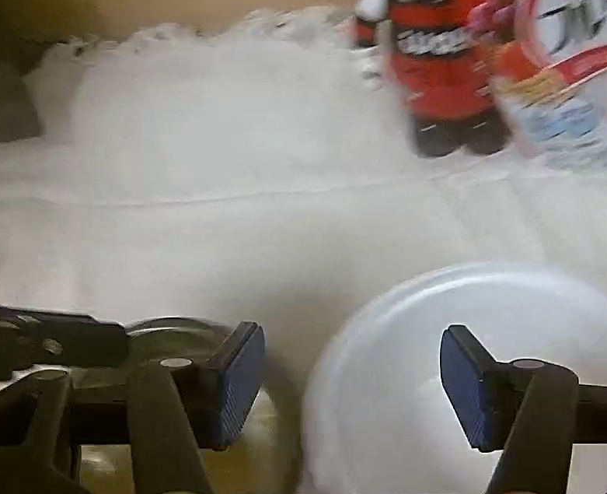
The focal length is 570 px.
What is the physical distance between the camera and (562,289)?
0.258 meters

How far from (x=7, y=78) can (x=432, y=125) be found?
0.414 m

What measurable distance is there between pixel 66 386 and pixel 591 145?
1.405ft

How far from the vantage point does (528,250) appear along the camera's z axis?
1.342 ft

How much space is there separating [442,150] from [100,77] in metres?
0.369

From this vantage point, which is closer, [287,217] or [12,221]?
[287,217]

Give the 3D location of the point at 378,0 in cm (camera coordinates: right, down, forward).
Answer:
(5.6, -18.9, 41.7)

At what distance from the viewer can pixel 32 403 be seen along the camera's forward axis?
80mm

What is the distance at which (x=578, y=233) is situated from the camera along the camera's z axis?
403mm

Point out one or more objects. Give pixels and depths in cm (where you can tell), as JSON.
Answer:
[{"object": "white bowl", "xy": [487, 328]}, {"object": "figurine", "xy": [433, 25], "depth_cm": 39.9}]

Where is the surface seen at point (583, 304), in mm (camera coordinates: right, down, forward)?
(132, 29, 254)

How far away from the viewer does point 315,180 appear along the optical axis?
51.8 centimetres

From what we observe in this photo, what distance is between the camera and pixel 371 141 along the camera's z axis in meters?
0.528

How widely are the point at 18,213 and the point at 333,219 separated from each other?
344 millimetres

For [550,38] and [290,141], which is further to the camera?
[290,141]

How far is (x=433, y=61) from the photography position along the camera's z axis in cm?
41.7

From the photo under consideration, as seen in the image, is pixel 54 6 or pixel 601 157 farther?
pixel 54 6

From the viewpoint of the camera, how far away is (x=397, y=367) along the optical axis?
0.285m
